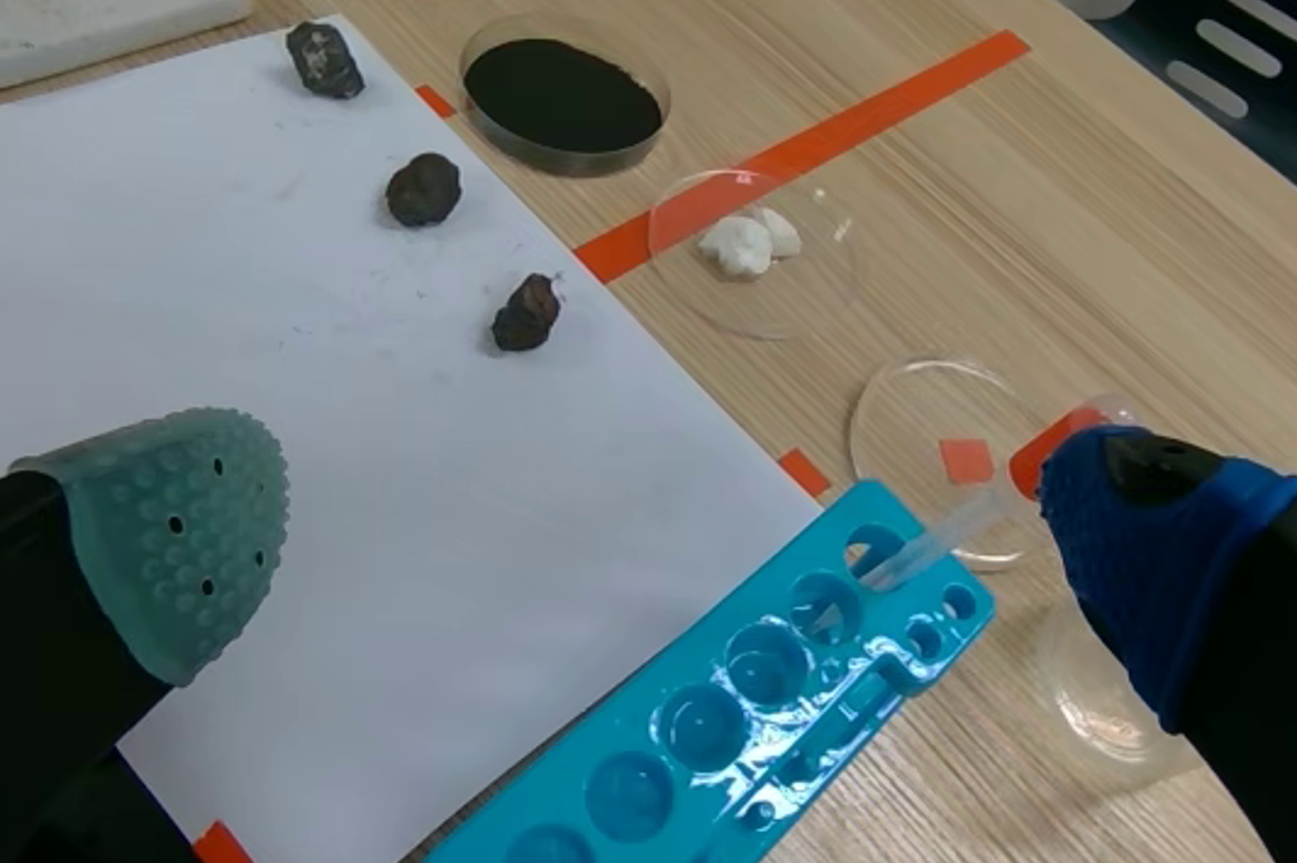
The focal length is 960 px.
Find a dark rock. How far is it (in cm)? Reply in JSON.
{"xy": [425, 188], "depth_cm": 34.6}
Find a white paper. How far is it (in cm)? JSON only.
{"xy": [515, 522], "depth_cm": 30.4}
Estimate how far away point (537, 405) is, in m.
0.330
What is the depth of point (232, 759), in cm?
24.6
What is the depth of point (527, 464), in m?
0.316
